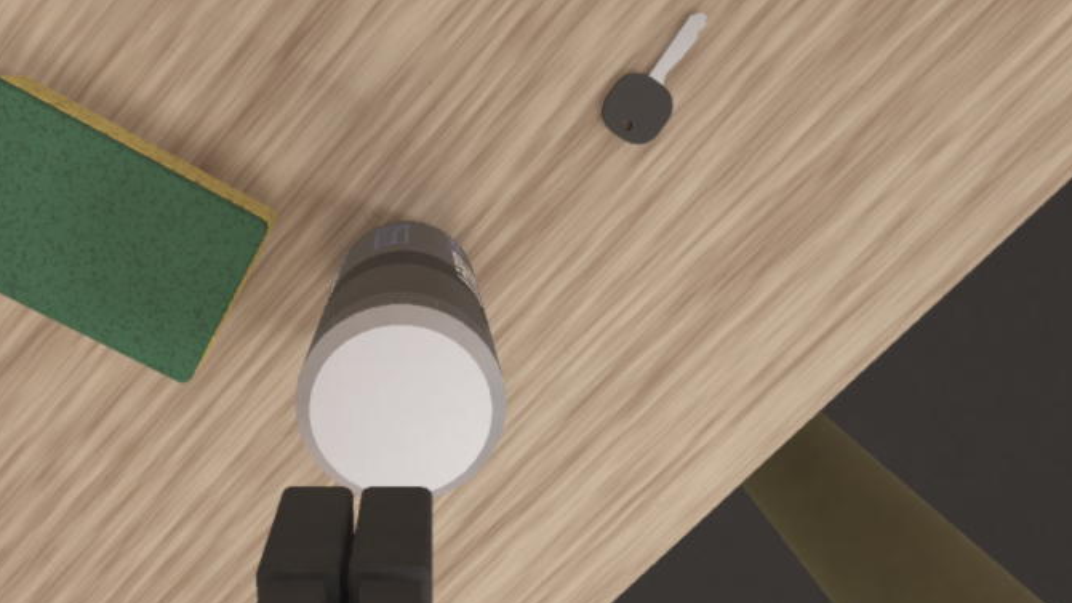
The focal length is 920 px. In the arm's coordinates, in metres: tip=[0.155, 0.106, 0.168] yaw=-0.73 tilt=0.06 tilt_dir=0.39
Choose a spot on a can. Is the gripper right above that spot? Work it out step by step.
Can: at (402, 367)
Spot straight below the gripper: (385, 332)
Offset right in the image ≈ 0.004 m
Offset up in the image ≈ -0.009 m
Image right, in the arm's axes = (cos(yaw), sin(yaw)) = (cos(-0.73), sin(-0.73)) = (0.745, -0.667)
Image up, in the arm's axes = (-sin(yaw), cos(yaw)) = (0.667, 0.745)
Move = offset right × image right + offset up × image up = 0.004 × (0.745, -0.667) + (-0.009) × (0.667, 0.745) = (-0.003, -0.009) m
Goal = tip + move = (0.155, 0.106) + (-0.003, -0.009) = (0.152, 0.097) m
Length of the move = √((-0.003)² + (-0.009)²) = 0.009 m
Lined up (within 0.02 m)? 0.009 < 0.02, so yes
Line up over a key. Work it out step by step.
Key: at (648, 91)
Spot straight below the gripper: (385, 332)
Offset right in the image ≈ 0.092 m
Offset up in the image ≈ 0.053 m
Image right, in the arm's axes = (cos(yaw), sin(yaw)) = (cos(-0.73), sin(-0.73)) = (0.745, -0.667)
Image up, in the arm's axes = (-sin(yaw), cos(yaw)) = (0.667, 0.745)
Move = offset right × image right + offset up × image up = 0.092 × (0.745, -0.667) + 0.053 × (0.667, 0.745) = (0.104, -0.022) m
Goal = tip + move = (0.155, 0.106) + (0.104, -0.022) = (0.259, 0.084) m
Length of the move = √(0.104² + (-0.022)²) = 0.106 m
Lined up before the move (within 0.02 m)? 0.106 ≥ 0.02, so no
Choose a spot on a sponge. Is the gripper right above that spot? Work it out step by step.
Sponge: at (93, 226)
Spot straight below the gripper: (385, 332)
Offset right in the image ≈ -0.104 m
Offset up in the image ≈ 0.009 m
Image right, in the arm's axes = (cos(yaw), sin(yaw)) = (cos(-0.73), sin(-0.73)) = (0.745, -0.667)
Image up, in the arm's axes = (-sin(yaw), cos(yaw)) = (0.667, 0.745)
Move = offset right × image right + offset up × image up = -0.104 × (0.745, -0.667) + 0.009 × (0.667, 0.745) = (-0.071, 0.076) m
Goal = tip + move = (0.155, 0.106) + (-0.071, 0.076) = (0.084, 0.182) m
Length of the move = √((-0.071)² + 0.076²) = 0.104 m
Lined up (within 0.02 m)? 0.104 ≥ 0.02, so no
